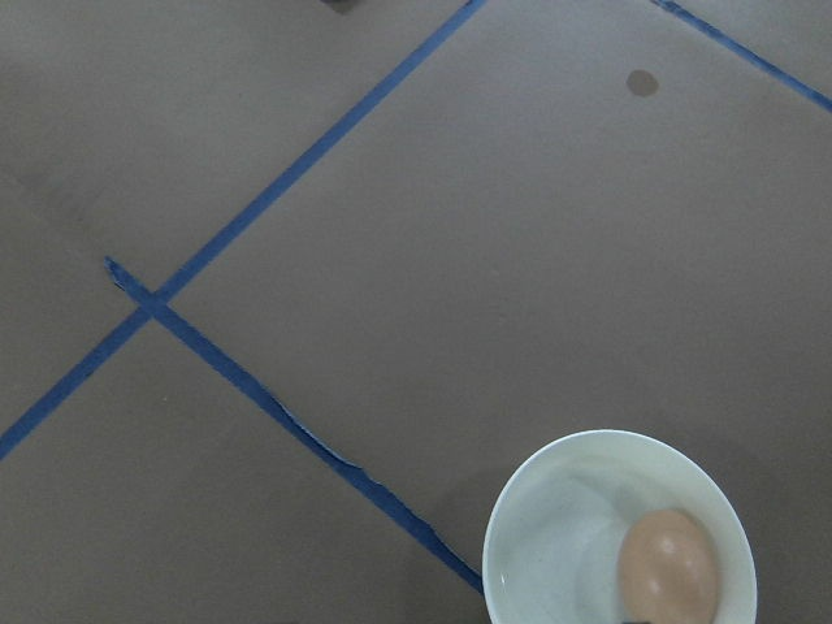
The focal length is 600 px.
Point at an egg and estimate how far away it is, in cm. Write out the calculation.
Position in the image: (668, 568)
Edges: (618, 566), (718, 566)
Span in pixels = 718 - 618 = 100 px
Physical span: about 4.5 cm
Depth = focal length * physical span / span in pixels = 600 * 4.5 / 100 = 27.0 cm
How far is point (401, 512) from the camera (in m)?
0.309
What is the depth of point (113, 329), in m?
0.328
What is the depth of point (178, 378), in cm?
32.2
